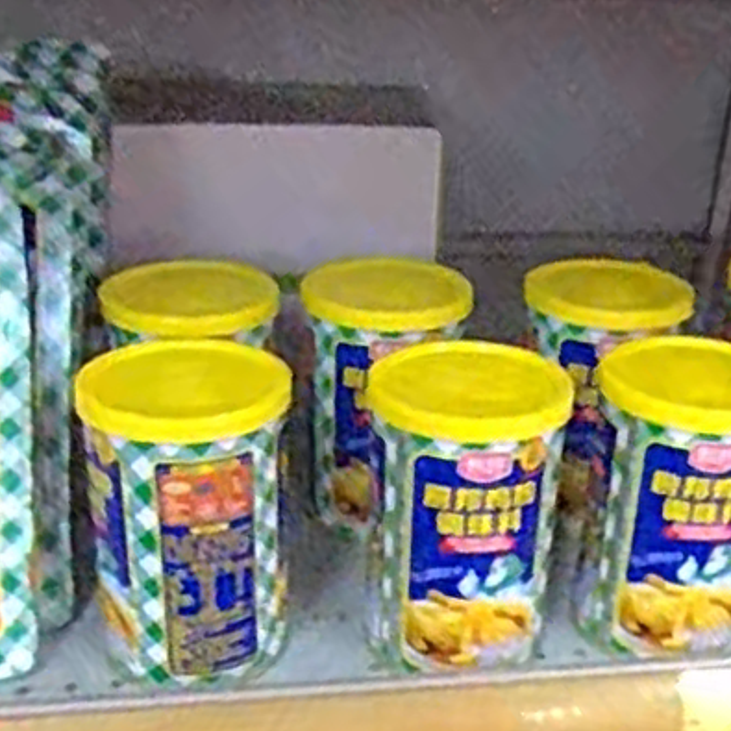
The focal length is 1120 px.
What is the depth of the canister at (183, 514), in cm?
42.4
